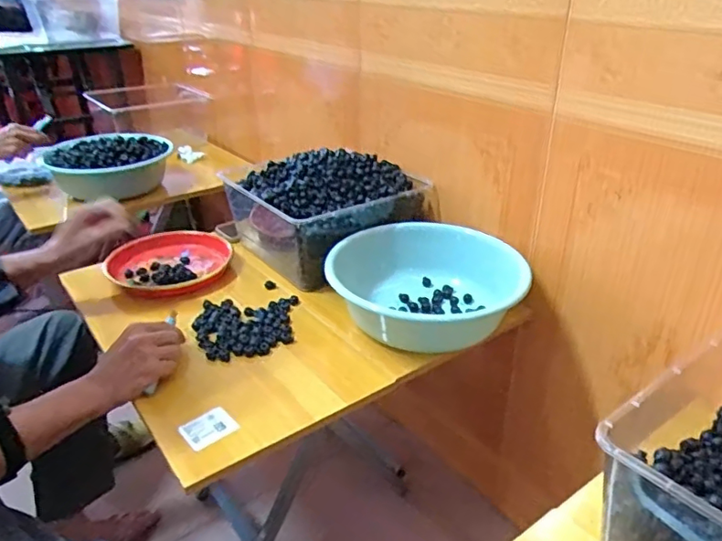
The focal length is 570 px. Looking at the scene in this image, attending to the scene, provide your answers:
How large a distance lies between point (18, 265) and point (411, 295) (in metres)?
0.62

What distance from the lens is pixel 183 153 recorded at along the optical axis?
1738mm

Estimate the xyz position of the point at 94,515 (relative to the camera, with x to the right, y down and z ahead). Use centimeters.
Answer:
(-51.8, 47.7, 111.5)

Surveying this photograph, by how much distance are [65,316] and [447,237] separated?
2.414 ft

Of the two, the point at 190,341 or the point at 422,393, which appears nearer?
the point at 190,341

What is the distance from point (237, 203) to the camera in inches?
45.03

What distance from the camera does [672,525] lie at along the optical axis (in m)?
0.49

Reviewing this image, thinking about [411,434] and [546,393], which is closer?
[546,393]

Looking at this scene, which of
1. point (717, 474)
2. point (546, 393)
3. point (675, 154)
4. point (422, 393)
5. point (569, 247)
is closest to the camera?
point (717, 474)

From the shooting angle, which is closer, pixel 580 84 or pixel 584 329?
pixel 580 84

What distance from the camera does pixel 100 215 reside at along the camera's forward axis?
913mm

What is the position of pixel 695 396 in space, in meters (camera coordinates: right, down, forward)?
(0.424, 0.159, 0.726)

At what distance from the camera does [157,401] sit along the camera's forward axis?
2.502 feet

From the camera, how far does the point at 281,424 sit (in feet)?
2.32

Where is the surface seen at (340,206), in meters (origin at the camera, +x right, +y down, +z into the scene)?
(-0.036, -0.113, 1.005)

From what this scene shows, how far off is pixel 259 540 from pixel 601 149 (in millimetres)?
861

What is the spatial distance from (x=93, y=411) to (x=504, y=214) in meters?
0.68

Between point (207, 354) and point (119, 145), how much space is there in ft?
2.92

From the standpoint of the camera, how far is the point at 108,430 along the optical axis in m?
1.24

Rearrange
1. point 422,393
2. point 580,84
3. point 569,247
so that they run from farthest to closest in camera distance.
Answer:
point 422,393, point 569,247, point 580,84

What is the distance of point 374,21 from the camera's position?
1.10m

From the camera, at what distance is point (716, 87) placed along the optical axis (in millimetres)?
633

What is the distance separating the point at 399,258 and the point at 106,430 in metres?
0.76
